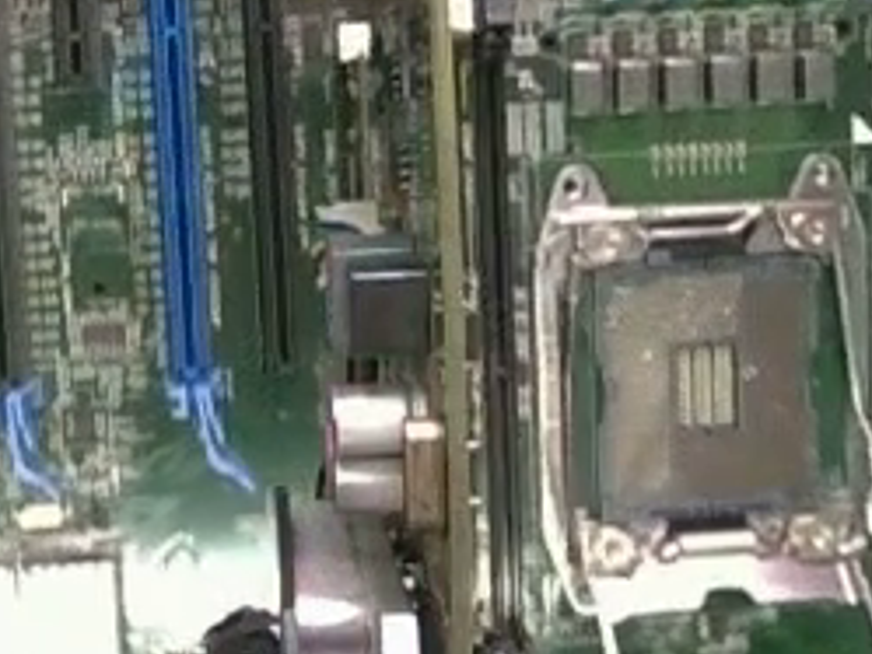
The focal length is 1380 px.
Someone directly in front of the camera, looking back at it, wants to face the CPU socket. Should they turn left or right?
Left
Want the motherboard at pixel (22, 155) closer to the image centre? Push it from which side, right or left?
Left
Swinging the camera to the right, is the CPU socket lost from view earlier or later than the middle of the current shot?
Later
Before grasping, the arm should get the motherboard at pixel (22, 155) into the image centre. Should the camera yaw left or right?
Left
